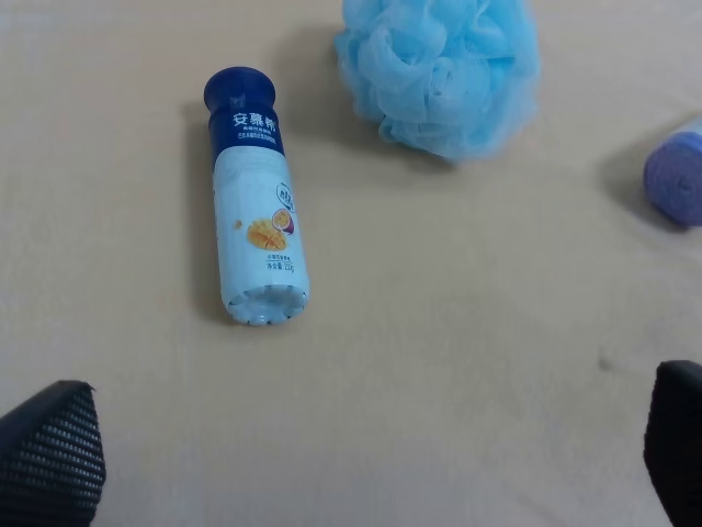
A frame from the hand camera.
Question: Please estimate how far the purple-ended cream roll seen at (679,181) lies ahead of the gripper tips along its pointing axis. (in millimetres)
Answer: Roughly 314mm

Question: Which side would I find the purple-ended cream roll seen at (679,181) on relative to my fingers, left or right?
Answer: Right

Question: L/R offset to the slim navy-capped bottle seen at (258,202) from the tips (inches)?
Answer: Left by 2.2in

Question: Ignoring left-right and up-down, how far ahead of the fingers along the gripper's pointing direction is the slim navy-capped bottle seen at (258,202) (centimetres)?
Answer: Roughly 27.1cm

